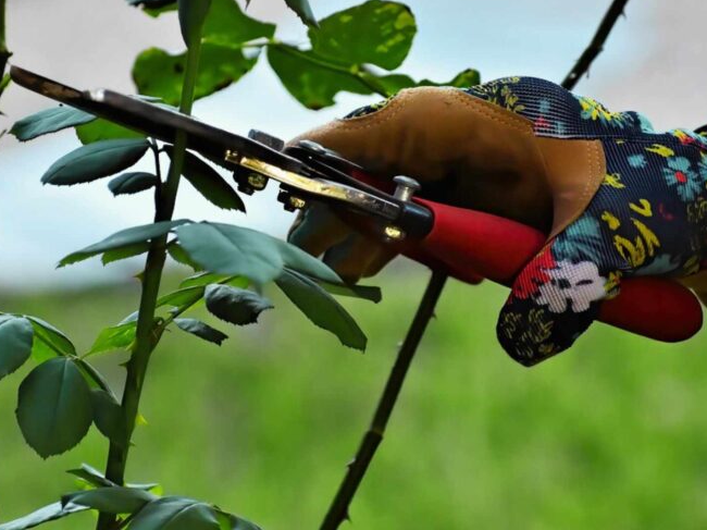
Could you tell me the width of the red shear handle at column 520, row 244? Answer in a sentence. For the red shear handle at column 520, row 244, the width is 0.017 metres.
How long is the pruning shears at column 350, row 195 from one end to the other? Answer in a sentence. The length of the pruning shears at column 350, row 195 is about 0.204 metres.
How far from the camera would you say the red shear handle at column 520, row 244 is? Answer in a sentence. The range from the camera to the red shear handle at column 520, row 244 is 0.515 metres.
